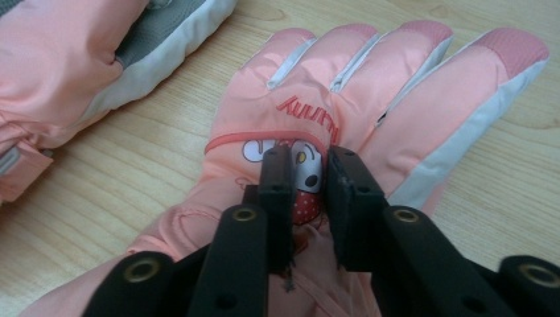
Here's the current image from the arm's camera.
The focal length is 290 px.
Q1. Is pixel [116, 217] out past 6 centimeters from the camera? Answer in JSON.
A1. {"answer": true}

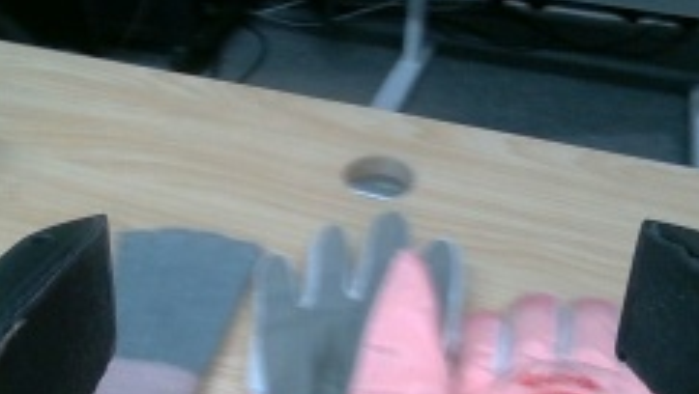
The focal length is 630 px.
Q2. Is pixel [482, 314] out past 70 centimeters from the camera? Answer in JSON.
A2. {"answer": false}

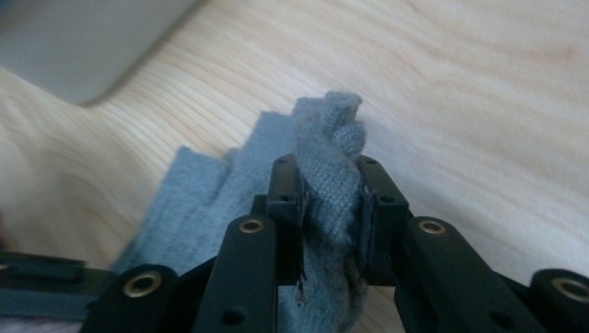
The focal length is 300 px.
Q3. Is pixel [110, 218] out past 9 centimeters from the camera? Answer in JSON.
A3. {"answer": true}

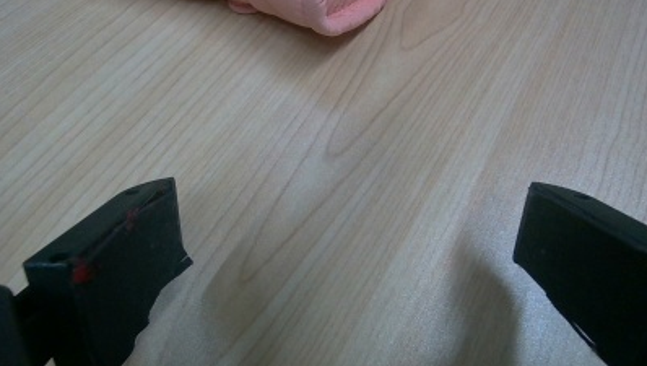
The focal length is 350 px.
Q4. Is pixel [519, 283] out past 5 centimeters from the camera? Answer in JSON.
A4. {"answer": true}

